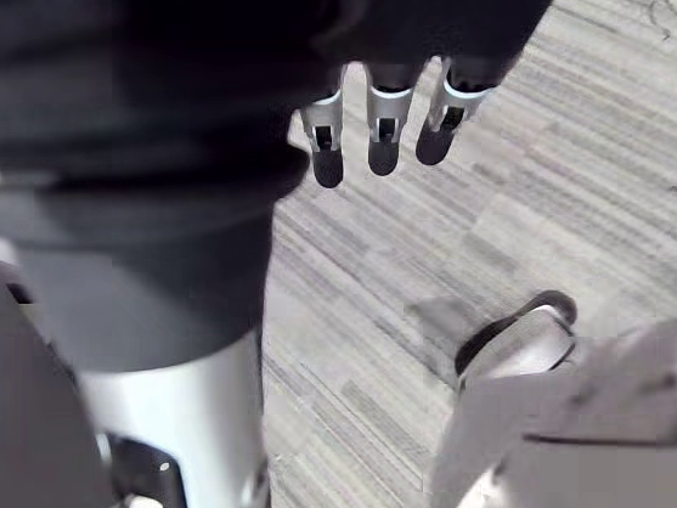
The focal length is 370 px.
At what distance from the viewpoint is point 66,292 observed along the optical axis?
0.215ft

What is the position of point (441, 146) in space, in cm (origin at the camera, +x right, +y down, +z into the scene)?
(4.5, -4.7, 16.3)

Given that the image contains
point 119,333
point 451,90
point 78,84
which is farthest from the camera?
point 451,90

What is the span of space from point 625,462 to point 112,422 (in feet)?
0.534

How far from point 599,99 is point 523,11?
0.681m

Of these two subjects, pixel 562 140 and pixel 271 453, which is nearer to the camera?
pixel 562 140

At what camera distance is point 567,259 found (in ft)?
1.912

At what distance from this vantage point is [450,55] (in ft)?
0.238

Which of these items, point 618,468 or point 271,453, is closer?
point 618,468

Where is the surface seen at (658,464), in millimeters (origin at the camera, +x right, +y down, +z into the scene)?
(107, 70, 122)

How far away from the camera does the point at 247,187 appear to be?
0.062 m

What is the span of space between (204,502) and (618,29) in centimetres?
81.2

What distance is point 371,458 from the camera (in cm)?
64.7

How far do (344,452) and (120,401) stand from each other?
2.190 ft

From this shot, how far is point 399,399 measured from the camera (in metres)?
0.644

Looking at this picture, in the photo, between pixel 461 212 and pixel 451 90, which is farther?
pixel 461 212

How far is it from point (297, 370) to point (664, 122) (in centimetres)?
72.8

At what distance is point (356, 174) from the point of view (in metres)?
0.723

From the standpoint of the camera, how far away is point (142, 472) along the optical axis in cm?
8.8

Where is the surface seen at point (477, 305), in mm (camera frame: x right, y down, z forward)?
(231, 86, 619)

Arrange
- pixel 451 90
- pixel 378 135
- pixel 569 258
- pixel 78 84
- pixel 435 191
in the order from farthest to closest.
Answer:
pixel 435 191 → pixel 569 258 → pixel 378 135 → pixel 451 90 → pixel 78 84

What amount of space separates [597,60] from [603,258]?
1.054 ft

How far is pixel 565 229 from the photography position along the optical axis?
0.588 meters
